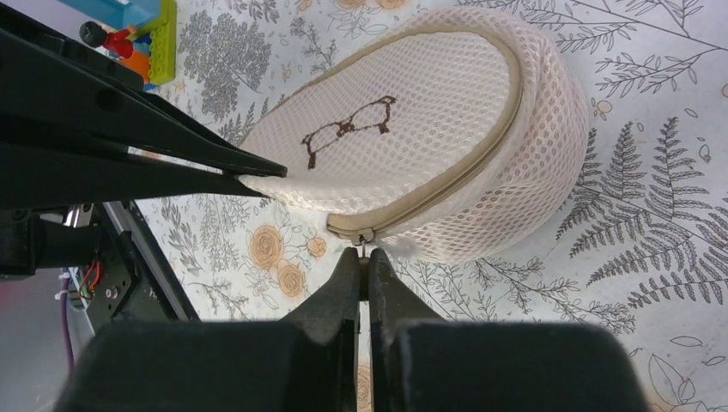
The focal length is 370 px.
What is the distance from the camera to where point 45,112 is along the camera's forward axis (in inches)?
4.31

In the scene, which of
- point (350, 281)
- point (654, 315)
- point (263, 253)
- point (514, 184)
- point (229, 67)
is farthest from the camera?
point (229, 67)

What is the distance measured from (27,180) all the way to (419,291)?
216 millimetres

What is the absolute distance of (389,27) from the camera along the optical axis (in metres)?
0.29

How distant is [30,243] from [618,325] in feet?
1.72

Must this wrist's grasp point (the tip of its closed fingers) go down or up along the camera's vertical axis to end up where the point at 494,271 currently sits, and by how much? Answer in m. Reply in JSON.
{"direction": "down", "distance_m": 0.021}

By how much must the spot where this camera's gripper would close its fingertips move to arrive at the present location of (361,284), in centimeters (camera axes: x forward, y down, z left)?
(-3.7, 0.4, 0.1)

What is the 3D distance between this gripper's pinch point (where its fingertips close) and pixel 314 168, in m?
0.06

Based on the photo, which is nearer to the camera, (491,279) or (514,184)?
(514,184)

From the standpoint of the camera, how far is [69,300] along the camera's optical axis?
0.50 meters

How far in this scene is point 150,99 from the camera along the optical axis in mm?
175

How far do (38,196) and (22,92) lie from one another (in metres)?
0.03

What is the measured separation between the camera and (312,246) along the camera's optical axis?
0.31m

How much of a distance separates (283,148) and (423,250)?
93mm

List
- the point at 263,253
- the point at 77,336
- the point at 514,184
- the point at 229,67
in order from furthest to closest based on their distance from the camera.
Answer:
the point at 77,336 → the point at 229,67 → the point at 263,253 → the point at 514,184

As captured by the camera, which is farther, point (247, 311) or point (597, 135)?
point (247, 311)

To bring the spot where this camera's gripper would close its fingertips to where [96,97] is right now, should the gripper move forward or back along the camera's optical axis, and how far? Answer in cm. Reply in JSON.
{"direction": "back", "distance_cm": 2.8}

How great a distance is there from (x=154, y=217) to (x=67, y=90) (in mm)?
347

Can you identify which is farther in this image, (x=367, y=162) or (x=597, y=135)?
(x=597, y=135)

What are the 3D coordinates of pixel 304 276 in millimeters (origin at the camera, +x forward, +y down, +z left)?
(312, 56, 53)

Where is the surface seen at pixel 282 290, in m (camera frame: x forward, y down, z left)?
(0.323, 0.070, 0.074)

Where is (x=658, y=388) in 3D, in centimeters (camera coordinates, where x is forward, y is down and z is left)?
(19.5, 9.5, -15.4)

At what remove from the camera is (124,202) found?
45.8 cm

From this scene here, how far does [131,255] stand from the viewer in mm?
436

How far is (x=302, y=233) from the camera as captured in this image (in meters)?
0.32

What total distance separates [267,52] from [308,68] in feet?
0.19

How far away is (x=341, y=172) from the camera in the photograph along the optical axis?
17.0cm
